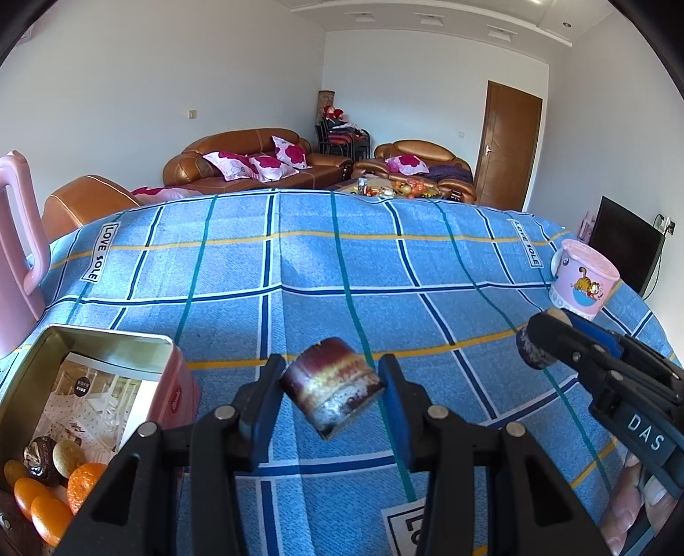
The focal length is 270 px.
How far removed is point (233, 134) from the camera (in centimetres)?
229.3

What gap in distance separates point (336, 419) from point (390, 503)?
7.7cm

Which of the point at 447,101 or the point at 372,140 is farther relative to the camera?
the point at 372,140

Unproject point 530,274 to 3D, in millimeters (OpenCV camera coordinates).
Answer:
(281, -10, 328)

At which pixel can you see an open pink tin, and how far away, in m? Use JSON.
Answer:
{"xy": [106, 344], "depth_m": 0.134}

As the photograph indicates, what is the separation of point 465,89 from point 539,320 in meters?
4.32

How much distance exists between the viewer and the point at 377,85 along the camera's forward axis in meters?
3.34

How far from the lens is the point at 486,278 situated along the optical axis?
0.30 m

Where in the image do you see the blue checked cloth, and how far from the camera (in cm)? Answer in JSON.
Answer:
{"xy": [295, 265], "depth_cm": 27.0}

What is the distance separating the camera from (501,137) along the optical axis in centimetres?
308.5

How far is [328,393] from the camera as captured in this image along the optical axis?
8.8 centimetres

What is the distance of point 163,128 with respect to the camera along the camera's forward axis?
1706mm

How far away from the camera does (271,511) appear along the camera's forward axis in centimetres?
9.2

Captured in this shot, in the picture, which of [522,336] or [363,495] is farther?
[522,336]

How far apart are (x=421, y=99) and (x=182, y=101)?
3.19 metres

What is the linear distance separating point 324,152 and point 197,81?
2.14m

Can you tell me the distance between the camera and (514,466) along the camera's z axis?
4.7 centimetres

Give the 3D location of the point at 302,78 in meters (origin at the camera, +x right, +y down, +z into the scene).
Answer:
(-0.535, -2.945, 3.132)

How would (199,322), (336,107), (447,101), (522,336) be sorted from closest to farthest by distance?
(522,336), (199,322), (447,101), (336,107)
